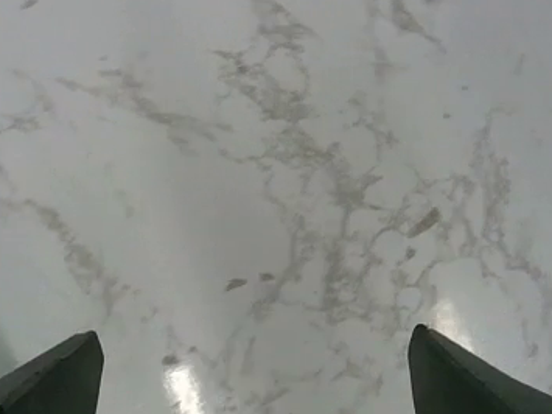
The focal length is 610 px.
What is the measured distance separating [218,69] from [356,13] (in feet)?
0.32

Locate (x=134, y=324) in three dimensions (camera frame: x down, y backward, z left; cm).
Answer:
(7.4, -37.6, 8.9)

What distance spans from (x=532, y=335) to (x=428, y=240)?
0.291 feet

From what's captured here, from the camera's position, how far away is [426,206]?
1.292 feet

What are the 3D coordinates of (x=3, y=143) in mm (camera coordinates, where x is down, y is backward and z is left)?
(-40, -393, 176)

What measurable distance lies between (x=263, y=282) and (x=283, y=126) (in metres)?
0.10

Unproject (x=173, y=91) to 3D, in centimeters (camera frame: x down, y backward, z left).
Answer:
(-7.4, -40.2, 6.7)

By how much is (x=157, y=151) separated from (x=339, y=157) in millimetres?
117

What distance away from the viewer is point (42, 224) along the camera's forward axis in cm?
38.5

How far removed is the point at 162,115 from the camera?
1.309ft

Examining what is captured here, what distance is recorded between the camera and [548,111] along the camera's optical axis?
406mm

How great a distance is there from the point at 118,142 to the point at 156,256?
0.254 feet

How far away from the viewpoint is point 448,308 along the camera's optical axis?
383 millimetres

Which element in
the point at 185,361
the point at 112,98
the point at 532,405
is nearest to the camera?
the point at 532,405

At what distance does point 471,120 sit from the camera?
1.325ft

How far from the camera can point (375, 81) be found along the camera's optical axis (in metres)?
0.41

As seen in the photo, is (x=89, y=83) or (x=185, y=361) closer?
(x=185, y=361)

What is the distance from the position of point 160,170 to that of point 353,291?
0.14m

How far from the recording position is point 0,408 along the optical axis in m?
0.09

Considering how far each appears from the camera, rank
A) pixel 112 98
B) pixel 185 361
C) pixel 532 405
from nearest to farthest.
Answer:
1. pixel 532 405
2. pixel 185 361
3. pixel 112 98

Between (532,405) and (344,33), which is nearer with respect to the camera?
(532,405)

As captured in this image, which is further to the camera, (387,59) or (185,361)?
(387,59)

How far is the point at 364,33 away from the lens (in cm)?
41.2
